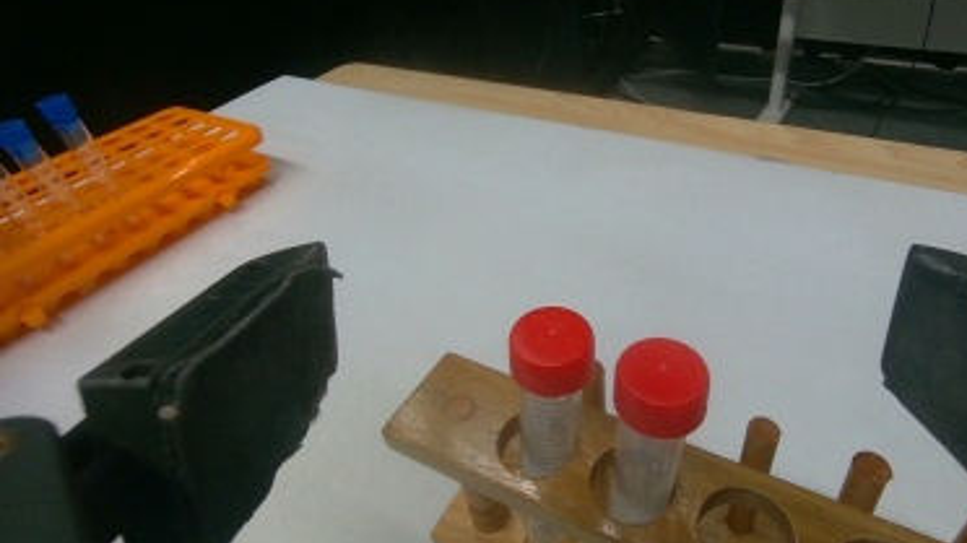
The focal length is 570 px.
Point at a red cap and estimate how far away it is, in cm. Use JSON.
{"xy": [658, 391], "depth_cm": 12.0}
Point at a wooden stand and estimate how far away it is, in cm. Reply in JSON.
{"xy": [448, 429], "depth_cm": 16.9}
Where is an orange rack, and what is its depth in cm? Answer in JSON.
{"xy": [185, 162], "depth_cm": 41.3}
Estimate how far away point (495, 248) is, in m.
0.373
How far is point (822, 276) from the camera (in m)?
0.324
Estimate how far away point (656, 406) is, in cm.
11.7
